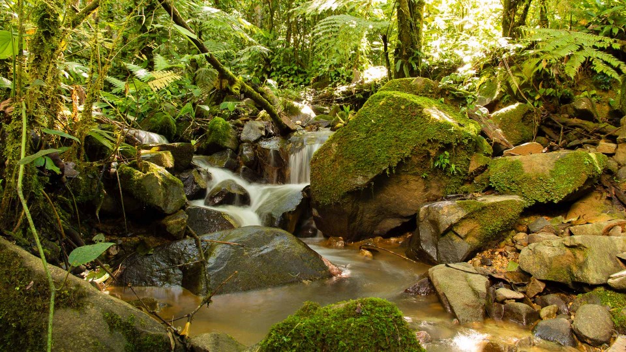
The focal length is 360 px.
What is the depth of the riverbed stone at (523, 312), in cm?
297.7
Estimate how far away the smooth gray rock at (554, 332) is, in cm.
270.0
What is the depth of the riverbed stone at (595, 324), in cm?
260.4
